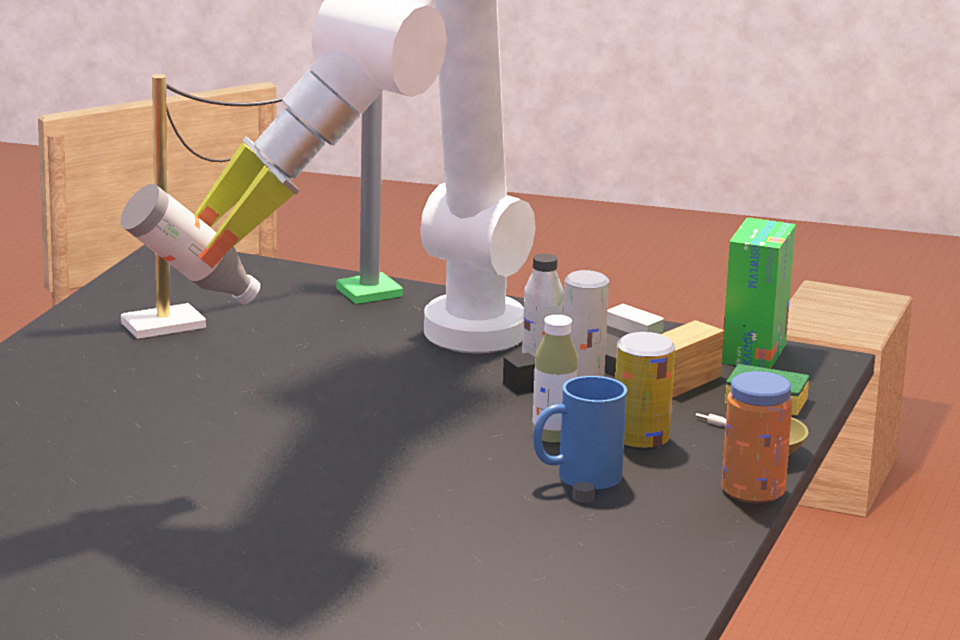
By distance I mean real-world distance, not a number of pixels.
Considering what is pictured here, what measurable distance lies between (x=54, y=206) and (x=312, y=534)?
5.059 ft

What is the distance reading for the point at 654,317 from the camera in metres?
3.235

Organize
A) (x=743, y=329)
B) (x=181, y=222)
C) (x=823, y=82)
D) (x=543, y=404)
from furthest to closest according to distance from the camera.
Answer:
(x=823, y=82), (x=743, y=329), (x=543, y=404), (x=181, y=222)

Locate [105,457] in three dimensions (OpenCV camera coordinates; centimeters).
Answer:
(-42.0, 15.4, 284.7)

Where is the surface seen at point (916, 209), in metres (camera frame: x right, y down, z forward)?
(1.060, -0.268, 6.166)

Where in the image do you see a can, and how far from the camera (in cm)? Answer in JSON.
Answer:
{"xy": [587, 319], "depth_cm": 303.5}

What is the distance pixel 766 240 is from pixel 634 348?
314 mm

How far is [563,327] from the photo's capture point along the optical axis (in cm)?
287.9

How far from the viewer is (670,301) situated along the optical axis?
5707 millimetres

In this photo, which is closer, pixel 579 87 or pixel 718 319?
pixel 718 319

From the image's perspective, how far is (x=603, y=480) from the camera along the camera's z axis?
2807 millimetres

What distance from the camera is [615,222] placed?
618.6 centimetres

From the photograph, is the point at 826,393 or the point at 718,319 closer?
the point at 826,393

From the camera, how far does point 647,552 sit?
2.670m

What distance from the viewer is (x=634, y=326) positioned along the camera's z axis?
10.588ft

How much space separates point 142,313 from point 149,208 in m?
0.574

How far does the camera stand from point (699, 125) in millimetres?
6207

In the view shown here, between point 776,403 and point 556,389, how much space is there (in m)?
0.279

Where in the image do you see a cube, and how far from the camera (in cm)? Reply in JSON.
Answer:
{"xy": [519, 372], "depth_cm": 304.0}
